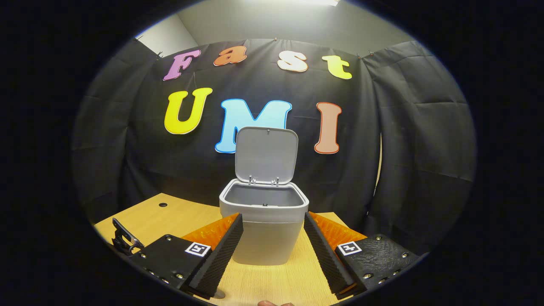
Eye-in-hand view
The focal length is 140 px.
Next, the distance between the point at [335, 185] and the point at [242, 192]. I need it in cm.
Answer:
Best guess: 53.3 cm.
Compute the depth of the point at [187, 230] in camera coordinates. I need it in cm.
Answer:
Looks like 38.4 cm.
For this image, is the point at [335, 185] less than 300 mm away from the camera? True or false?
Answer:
false
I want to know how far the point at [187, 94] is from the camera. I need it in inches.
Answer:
Roughly 22.5 in.
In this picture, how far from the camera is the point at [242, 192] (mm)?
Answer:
Estimated at 428 mm.
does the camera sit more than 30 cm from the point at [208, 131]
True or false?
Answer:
true
